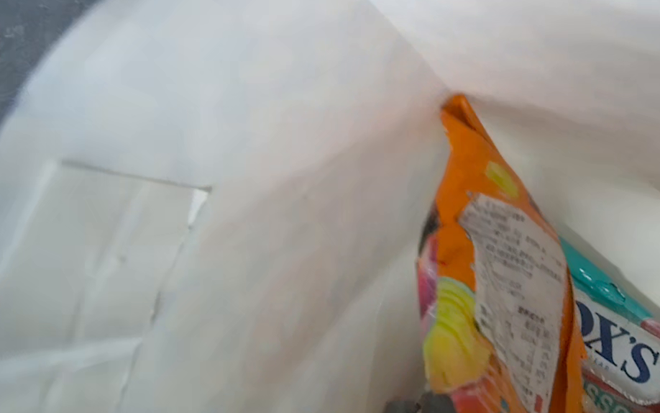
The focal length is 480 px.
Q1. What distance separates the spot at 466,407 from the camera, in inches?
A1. approximately 4.6 in

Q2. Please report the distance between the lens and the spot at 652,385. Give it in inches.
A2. approximately 10.0 in

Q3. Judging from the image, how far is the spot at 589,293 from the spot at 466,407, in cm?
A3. approximately 19.8 cm

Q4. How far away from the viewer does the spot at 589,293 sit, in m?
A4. approximately 0.274 m

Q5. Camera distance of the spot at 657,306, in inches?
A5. approximately 10.7 in

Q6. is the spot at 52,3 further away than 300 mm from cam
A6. yes

